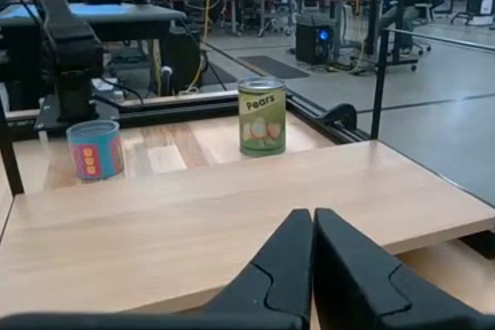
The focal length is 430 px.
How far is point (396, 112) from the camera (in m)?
3.721
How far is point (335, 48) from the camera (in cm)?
488.3
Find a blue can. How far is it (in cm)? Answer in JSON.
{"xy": [95, 134], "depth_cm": 53.1}
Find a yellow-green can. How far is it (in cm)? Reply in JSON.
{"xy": [260, 90], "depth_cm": 57.0}
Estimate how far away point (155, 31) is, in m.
1.237
